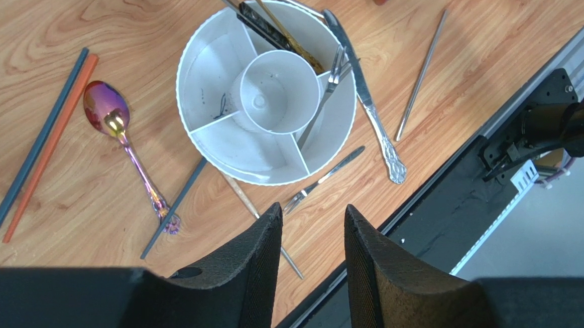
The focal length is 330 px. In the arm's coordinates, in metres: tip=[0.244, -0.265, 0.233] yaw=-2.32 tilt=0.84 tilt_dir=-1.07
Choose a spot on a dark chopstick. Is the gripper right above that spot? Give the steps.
Dark chopstick: at (27, 166)
Where the gripper would land: (260, 178)
Error right in the image ≈ -0.197 m
Error up in the image ≈ 0.008 m
Image right, in the arm's axes = (cos(yaw), sin(yaw)) = (cos(-2.32), sin(-2.32)) = (-0.681, -0.732)
Image up, in the arm's axes = (-sin(yaw), cos(yaw)) = (0.732, -0.681)
Move = error right · image right + error up · image up = -0.197 · (-0.681, -0.732) + 0.008 · (0.732, -0.681) = (0.140, 0.139) m
Goal = tip + move = (0.244, -0.265) + (0.140, 0.139) = (0.384, -0.126) m
Length of the move = √(0.140² + 0.139²) = 0.197 m
Lined up (within 0.02 m)? 0.197 ≥ 0.02, so no
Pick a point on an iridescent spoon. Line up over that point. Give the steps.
Iridescent spoon: at (105, 105)
Where the gripper would land: (260, 178)
Error right in the image ≈ -0.132 m
Error up in the image ≈ 0.064 m
Image right, in the arm's axes = (cos(yaw), sin(yaw)) = (cos(-2.32), sin(-2.32)) = (-0.681, -0.732)
Image up, in the arm's axes = (-sin(yaw), cos(yaw)) = (0.732, -0.681)
Move = error right · image right + error up · image up = -0.132 · (-0.681, -0.732) + 0.064 · (0.732, -0.681) = (0.137, 0.053) m
Goal = tip + move = (0.244, -0.265) + (0.137, 0.053) = (0.381, -0.212) m
Length of the move = √(0.137² + 0.053²) = 0.147 m
Lined up to begin with (within 0.02 m)? 0.147 ≥ 0.02, so no
